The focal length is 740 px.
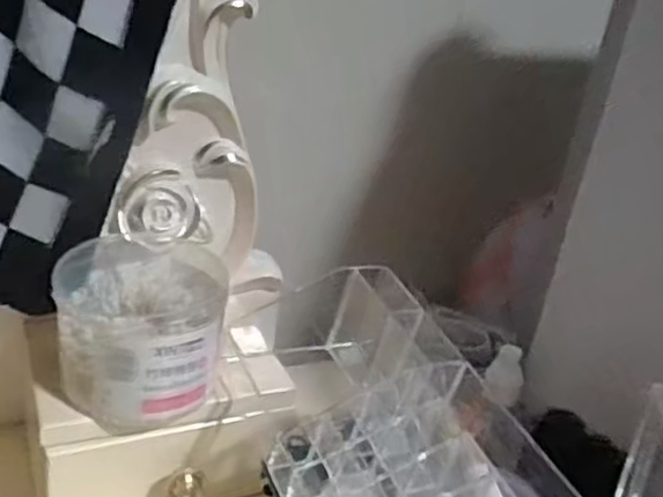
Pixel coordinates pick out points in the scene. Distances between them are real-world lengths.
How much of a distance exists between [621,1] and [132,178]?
38.8 centimetres

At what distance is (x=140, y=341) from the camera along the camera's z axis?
18.04 inches

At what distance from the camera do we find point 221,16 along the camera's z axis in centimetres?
51.2

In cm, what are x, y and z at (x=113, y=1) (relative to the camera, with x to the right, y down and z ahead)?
(-13.1, -15.0, 42.8)

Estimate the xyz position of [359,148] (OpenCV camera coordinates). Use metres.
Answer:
(0.025, -0.097, 0.713)

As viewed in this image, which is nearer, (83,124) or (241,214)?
(83,124)

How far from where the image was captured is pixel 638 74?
0.546m

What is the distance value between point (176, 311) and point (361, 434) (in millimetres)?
143

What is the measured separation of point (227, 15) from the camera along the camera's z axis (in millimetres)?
511

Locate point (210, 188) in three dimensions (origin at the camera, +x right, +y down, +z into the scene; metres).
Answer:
(-0.098, -0.048, 0.582)

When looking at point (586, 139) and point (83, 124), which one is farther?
point (586, 139)

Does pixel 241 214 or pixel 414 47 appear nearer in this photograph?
pixel 241 214

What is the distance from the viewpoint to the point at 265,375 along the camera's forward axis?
0.543 m

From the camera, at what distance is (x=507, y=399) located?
0.568 meters

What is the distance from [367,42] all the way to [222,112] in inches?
7.26

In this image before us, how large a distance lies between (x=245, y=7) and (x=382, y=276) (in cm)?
22.0

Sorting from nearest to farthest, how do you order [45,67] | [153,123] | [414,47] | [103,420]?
[45,67] → [103,420] → [153,123] → [414,47]

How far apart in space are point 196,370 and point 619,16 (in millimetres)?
403

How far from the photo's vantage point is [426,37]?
660 millimetres

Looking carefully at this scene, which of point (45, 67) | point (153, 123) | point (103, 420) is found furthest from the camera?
point (153, 123)

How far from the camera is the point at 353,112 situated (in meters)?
0.699

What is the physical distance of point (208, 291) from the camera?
1.707 feet

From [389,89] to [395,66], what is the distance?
23 millimetres
